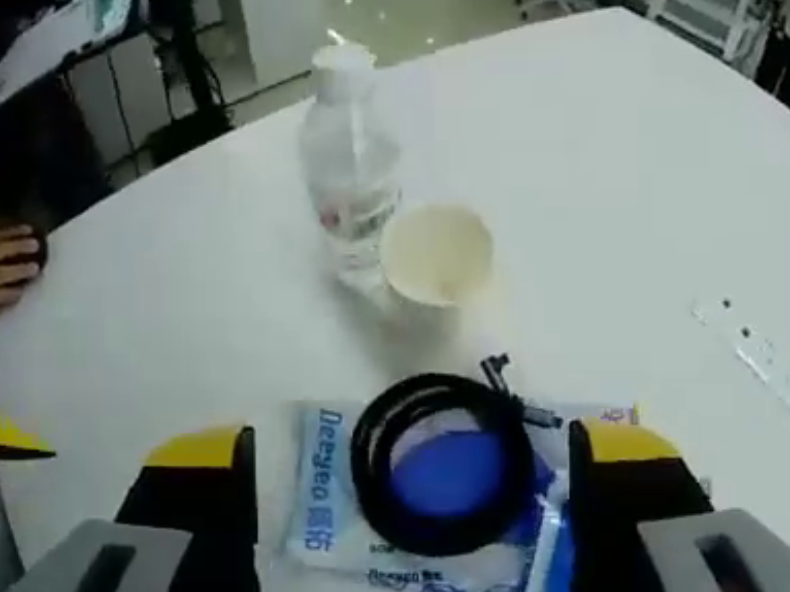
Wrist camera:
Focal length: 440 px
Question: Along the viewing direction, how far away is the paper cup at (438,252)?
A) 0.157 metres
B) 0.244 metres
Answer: B

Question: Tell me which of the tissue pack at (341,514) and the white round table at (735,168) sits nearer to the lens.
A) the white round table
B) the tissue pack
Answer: B

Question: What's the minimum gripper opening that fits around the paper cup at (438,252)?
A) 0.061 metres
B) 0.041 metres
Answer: A

